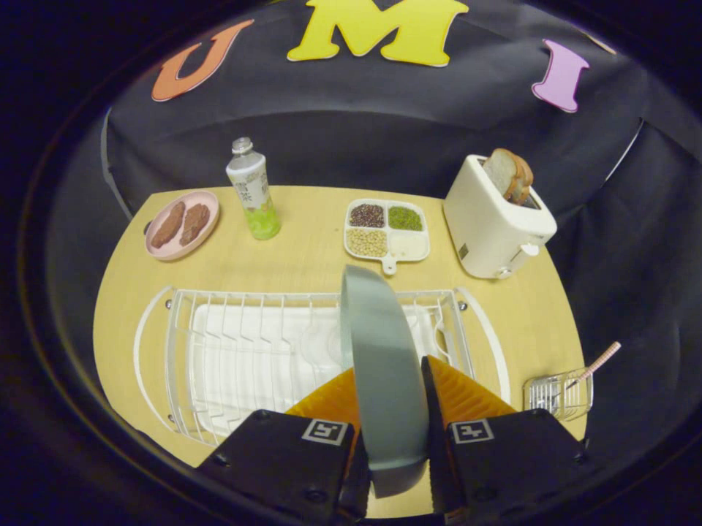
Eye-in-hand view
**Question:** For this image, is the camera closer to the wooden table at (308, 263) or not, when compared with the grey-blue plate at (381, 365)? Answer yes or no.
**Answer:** No.

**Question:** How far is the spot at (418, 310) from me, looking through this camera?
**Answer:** 14.2 in.

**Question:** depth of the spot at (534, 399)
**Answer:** 8.9 in.

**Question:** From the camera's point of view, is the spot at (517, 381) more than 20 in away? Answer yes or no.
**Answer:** No.

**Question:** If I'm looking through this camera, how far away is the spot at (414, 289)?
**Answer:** 15.6 in.

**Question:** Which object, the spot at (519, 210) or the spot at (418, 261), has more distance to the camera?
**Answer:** The spot at (418, 261).

